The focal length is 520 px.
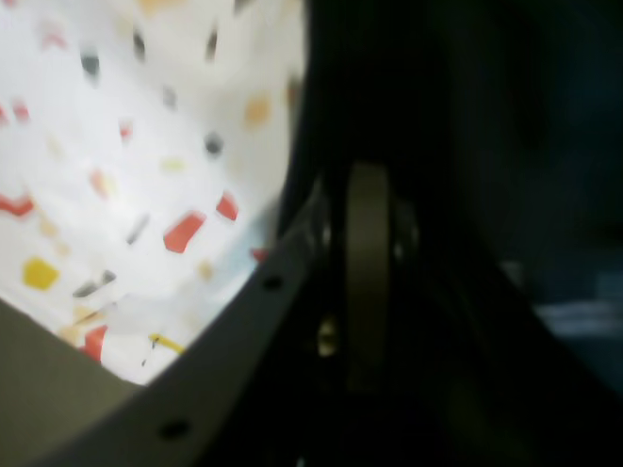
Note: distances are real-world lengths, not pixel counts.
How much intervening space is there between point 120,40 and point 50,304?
106 mm

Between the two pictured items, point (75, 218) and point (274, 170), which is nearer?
point (274, 170)

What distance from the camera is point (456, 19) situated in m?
0.12

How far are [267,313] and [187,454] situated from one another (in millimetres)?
27

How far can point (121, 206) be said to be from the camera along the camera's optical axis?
190 millimetres

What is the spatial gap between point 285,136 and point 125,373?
0.382ft

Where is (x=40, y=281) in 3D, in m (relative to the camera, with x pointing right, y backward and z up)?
(-0.103, -0.212, -0.019)

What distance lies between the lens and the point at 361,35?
0.13m

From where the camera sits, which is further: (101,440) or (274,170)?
(274,170)

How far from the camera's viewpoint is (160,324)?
0.648ft

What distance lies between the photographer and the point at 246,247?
17.6 cm

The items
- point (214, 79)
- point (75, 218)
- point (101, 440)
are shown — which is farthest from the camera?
point (75, 218)

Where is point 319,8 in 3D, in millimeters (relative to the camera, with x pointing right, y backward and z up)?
(3, -132, 56)

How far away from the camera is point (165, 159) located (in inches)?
6.99

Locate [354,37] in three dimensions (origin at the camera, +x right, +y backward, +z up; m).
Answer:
(0.011, -0.130, 0.049)

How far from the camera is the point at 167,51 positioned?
16.6 centimetres

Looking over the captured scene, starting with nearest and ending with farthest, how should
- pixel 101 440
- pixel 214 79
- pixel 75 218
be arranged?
pixel 101 440 → pixel 214 79 → pixel 75 218

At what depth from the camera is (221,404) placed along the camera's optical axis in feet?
0.20

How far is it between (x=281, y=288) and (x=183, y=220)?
106 millimetres

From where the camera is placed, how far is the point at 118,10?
0.551 ft

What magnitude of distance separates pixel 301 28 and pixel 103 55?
68 millimetres
